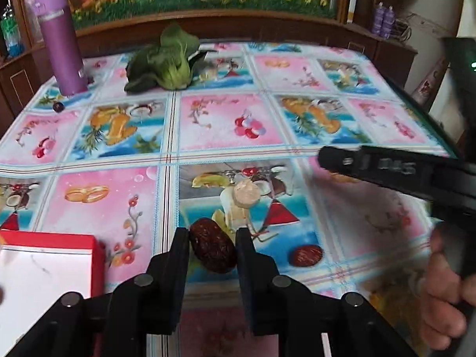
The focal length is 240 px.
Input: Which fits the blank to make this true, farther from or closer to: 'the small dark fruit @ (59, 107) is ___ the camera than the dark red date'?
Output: farther from
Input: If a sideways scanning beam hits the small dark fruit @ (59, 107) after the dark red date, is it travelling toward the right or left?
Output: left
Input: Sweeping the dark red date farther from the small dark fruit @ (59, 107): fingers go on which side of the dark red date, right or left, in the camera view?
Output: left
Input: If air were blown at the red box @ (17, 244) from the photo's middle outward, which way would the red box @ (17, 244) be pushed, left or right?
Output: left
